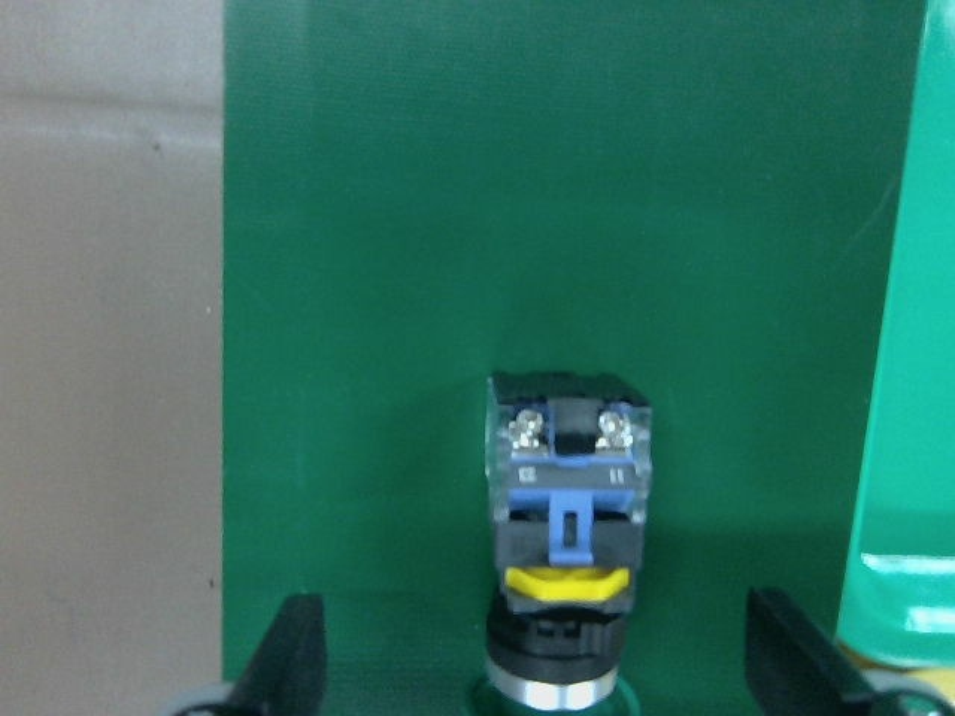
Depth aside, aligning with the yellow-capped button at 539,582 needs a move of 0.1 cm right and 1.2 cm up.
